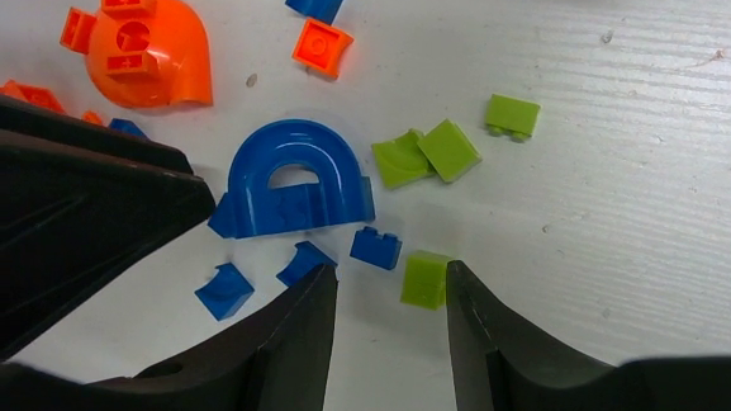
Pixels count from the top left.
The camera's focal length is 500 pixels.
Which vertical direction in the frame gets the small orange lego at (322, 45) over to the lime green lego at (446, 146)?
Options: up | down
down
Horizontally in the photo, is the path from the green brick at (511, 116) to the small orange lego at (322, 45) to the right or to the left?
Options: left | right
left
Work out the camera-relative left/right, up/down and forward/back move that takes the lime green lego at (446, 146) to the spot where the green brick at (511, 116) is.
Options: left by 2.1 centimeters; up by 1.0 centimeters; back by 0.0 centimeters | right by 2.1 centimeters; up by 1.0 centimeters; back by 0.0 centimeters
right by 2.1 centimeters; up by 1.0 centimeters; back by 0.0 centimeters
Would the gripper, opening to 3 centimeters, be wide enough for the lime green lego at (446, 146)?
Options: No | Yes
Yes
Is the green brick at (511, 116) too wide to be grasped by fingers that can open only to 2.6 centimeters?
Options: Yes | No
No
